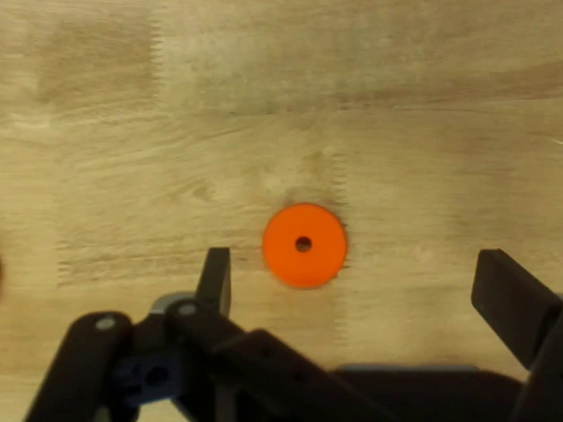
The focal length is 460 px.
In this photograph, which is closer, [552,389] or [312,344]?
[552,389]

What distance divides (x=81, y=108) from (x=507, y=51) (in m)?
0.20

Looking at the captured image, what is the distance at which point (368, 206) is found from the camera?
0.21 m

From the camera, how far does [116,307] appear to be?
21.3 cm

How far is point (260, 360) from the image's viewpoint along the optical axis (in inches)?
3.50

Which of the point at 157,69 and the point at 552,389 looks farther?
the point at 157,69

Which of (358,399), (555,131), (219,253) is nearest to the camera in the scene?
(358,399)

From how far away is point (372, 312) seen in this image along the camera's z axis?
0.21 metres

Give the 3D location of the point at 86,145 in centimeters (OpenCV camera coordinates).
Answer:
(-9.1, -3.1, 21.2)

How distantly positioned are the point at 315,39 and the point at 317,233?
89 mm

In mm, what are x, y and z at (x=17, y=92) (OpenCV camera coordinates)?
(-124, -56, 212)

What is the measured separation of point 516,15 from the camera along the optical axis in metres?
0.21

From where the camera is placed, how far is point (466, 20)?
21.0 centimetres

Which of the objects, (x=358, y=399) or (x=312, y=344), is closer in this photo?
(x=358, y=399)

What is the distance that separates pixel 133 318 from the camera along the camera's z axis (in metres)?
0.21

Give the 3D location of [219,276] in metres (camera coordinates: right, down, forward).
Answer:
(-0.018, 0.019, 0.133)

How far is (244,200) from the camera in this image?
0.21m

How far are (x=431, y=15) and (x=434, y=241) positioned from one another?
102mm

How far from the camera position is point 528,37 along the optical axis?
0.690 feet

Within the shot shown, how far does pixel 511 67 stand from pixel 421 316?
120 millimetres

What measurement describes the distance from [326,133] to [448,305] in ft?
0.32

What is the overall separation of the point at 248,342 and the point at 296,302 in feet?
0.40

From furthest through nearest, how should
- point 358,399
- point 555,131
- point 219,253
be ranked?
point 555,131
point 219,253
point 358,399
